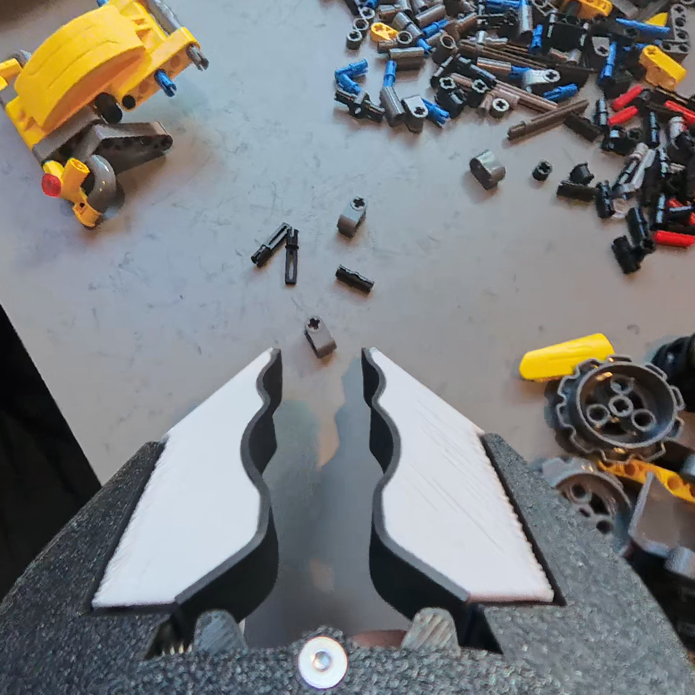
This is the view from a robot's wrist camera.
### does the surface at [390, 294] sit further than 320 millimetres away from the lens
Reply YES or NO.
NO

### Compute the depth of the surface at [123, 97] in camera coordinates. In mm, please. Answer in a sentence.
From where the picture was taken, the surface at [123, 97] is about 172 millimetres away.

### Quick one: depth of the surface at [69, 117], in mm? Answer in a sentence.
The estimated depth of the surface at [69, 117] from the camera is 172 millimetres.

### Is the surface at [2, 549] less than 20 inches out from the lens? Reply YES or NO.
YES

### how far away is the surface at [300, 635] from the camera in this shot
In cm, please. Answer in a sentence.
The z-distance from the camera to the surface at [300, 635] is 13.0 centimetres.

